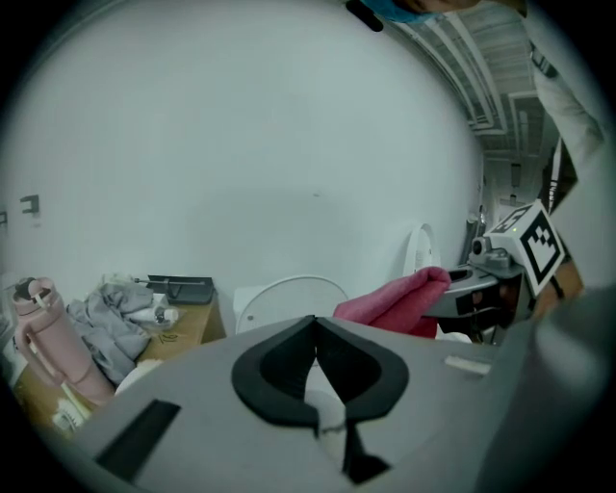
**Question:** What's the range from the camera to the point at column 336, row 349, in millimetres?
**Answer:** 79 mm

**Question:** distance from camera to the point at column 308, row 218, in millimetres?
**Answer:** 590 mm

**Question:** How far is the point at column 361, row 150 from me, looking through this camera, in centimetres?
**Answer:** 59.4 cm

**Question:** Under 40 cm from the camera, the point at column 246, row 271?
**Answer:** no

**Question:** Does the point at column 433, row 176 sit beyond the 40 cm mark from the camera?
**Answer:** yes

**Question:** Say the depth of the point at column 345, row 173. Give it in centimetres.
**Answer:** 59.6 cm

